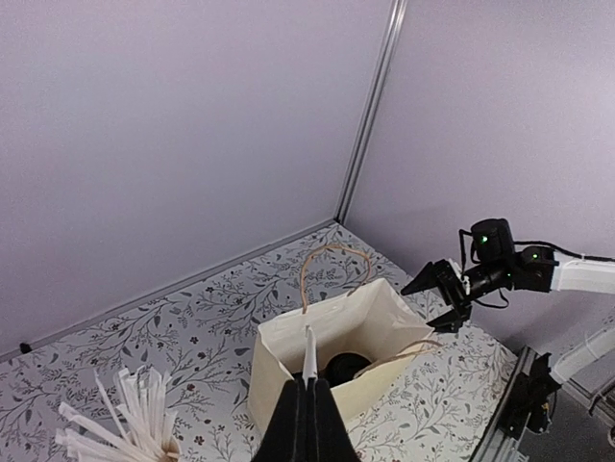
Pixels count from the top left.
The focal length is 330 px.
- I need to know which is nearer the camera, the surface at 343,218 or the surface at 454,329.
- The surface at 454,329.
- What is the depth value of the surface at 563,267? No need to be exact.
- 0.43m.
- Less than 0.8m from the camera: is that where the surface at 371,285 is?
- Yes.
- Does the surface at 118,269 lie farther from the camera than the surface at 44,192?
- Yes.
